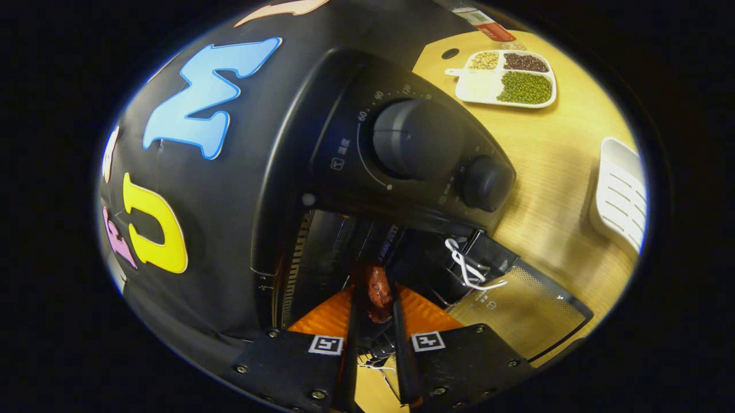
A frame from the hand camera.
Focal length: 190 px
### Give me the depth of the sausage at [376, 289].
Roughly 11.4 centimetres.

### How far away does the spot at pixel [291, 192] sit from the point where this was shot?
I'd say 6.5 centimetres.

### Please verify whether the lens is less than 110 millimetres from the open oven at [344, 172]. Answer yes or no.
yes

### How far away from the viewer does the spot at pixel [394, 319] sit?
Around 8.6 centimetres.

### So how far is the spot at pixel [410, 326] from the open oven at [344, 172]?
About 9.1 centimetres.

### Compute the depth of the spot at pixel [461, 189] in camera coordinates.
It's 9.9 centimetres away.

